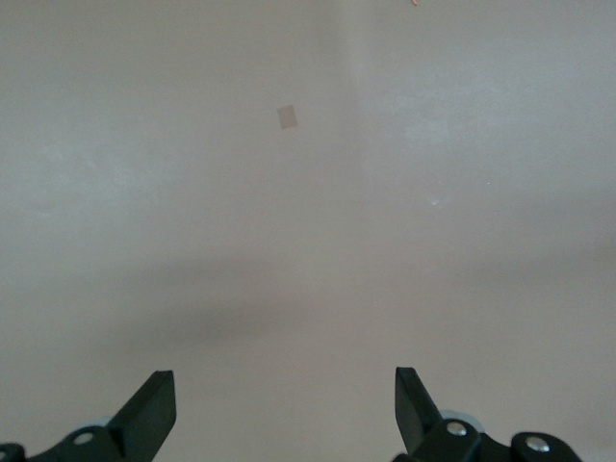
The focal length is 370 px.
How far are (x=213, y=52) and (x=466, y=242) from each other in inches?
17.85

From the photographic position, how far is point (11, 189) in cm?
55.0

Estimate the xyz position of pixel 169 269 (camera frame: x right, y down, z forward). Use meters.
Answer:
(-0.214, 0.051, 0.564)

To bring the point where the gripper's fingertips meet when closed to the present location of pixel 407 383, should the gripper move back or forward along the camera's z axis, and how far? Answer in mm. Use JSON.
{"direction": "back", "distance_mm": 31}

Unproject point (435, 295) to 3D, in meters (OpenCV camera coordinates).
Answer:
(0.188, 0.090, 0.563)

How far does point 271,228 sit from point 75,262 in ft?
1.005

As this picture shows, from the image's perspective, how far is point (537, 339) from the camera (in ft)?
1.870

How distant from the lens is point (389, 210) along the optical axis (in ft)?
1.788

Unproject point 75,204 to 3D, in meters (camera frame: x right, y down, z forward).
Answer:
(-0.351, -0.046, 0.552)

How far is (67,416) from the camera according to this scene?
0.602 meters

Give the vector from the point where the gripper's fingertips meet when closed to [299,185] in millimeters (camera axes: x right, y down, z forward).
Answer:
(-6, -135, 378)

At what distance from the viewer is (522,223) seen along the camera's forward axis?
545 mm

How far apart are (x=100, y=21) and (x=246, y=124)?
0.245 metres

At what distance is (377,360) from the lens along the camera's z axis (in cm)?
57.9

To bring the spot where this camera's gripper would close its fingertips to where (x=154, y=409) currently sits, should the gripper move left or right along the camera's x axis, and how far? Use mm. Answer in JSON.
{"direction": "left", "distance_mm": 45}

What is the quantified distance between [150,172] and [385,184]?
343 mm

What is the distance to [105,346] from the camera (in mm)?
584

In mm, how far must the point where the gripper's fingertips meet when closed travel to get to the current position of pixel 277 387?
463

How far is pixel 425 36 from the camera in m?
0.510

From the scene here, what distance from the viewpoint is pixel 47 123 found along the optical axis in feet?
1.757

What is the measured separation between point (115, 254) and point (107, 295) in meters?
0.068

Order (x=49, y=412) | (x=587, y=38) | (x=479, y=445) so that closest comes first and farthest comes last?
1. (x=479, y=445)
2. (x=587, y=38)
3. (x=49, y=412)

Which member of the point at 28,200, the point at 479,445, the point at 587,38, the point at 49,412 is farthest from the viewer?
the point at 49,412

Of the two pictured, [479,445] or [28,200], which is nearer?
[479,445]

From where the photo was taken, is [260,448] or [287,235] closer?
[287,235]

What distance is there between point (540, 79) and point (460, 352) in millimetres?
413

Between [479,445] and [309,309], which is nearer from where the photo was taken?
[479,445]
